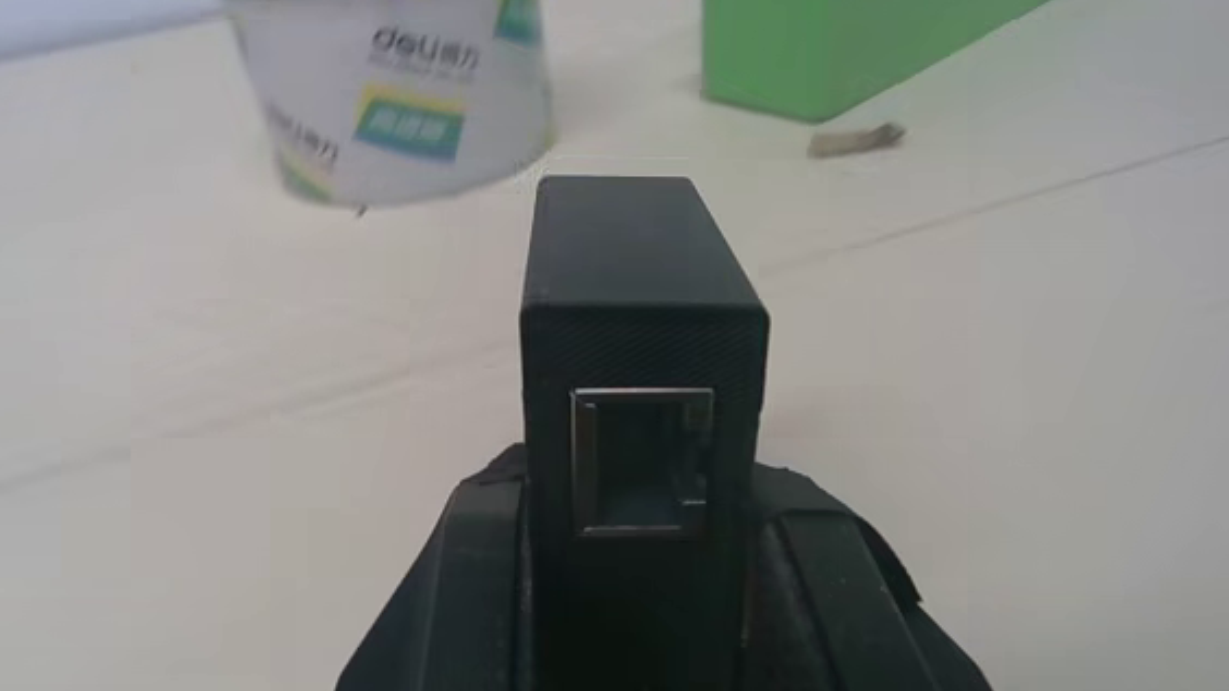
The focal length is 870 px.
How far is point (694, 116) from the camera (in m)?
0.30
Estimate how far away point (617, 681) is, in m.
0.08
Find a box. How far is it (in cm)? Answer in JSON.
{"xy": [643, 382], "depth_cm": 7.2}
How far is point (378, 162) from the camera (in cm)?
26.3
